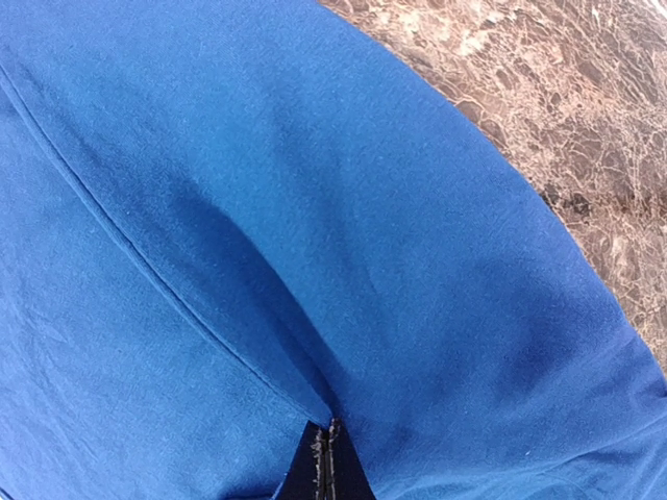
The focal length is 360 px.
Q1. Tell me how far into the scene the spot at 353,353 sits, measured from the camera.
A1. Its depth is about 0.110 m.

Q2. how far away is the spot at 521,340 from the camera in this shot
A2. The spot at 521,340 sits about 0.103 m away.

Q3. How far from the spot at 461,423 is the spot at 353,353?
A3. roughly 0.046 m

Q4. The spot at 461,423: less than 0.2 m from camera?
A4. Yes.

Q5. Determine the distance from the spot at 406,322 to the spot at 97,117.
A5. Approximately 0.132 m.

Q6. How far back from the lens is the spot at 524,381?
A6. Its depth is about 0.103 m.

